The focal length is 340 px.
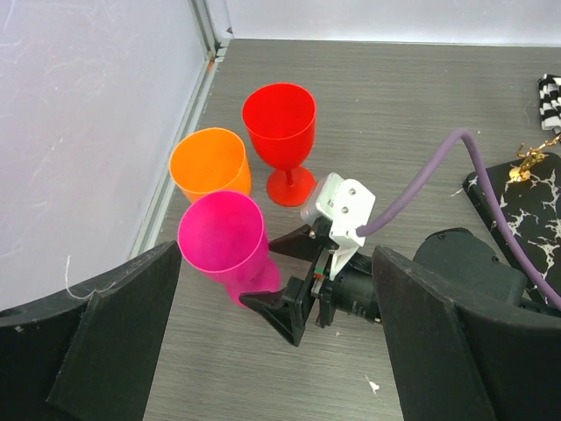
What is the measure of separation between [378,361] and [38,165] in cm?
44.4

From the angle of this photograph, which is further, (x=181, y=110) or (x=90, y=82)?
(x=181, y=110)

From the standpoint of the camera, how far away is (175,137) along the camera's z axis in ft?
2.128

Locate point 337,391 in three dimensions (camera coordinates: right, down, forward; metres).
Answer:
(0.065, 0.207, 0.393)

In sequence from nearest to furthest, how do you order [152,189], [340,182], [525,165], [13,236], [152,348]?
[152,348] < [340,182] < [13,236] < [525,165] < [152,189]

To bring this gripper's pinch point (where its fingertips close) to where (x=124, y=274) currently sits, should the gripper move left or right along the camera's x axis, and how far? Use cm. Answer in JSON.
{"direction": "left", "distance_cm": 4.5}

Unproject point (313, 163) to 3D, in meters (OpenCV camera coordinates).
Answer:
(0.052, -0.077, 0.546)

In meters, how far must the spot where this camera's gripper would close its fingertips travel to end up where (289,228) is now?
0.348

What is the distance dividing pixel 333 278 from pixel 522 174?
14.33 inches

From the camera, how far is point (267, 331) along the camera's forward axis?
0.432 meters

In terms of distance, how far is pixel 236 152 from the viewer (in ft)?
1.297

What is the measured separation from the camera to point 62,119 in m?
0.395

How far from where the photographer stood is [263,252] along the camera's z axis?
335 mm

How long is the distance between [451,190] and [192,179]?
1.199 feet

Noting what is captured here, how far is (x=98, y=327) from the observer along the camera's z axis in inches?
3.25

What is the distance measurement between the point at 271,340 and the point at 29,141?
35.1 cm

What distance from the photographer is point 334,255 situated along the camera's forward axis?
0.901 feet

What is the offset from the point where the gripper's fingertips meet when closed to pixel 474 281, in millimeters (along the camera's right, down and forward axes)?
(127, 28, 70)

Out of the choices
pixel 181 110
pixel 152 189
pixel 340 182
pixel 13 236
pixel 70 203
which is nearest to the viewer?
pixel 340 182

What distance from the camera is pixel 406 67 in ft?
2.049

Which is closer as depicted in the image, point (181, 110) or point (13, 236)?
point (13, 236)

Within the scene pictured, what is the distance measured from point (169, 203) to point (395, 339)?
48.0 centimetres

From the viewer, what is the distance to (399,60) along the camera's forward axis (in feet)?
2.084

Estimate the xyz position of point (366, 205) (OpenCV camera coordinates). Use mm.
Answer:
(65, -5, 261)

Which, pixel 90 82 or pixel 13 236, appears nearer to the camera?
pixel 13 236

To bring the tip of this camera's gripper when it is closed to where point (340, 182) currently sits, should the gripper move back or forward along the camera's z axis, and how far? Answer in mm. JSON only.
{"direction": "forward", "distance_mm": 116}

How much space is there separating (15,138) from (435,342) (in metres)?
0.412
